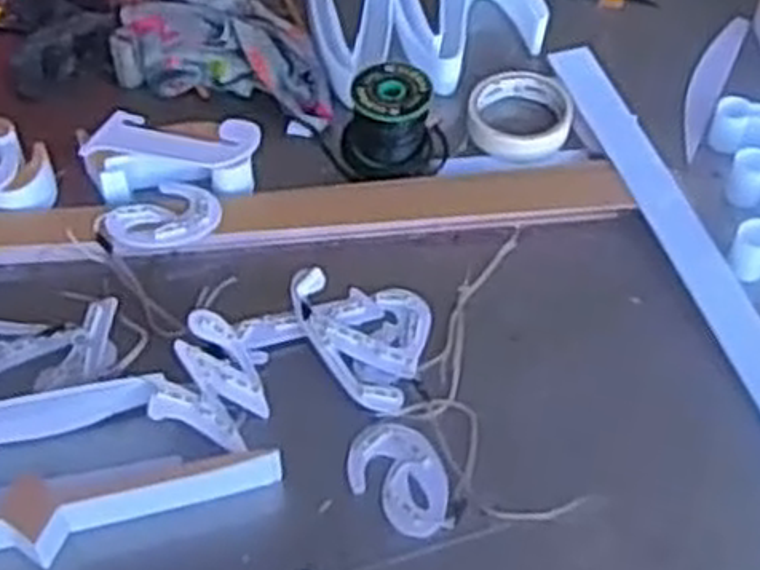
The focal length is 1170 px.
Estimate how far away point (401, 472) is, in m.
0.828
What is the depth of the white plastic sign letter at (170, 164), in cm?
98.2
